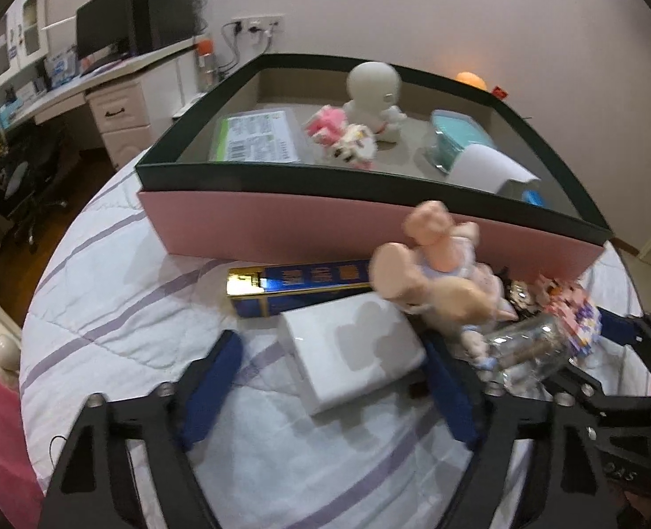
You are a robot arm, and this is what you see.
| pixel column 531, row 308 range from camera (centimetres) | 10.9 |
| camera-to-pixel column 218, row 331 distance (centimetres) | 11.4 |
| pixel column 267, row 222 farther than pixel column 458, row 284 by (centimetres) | 4.2 |
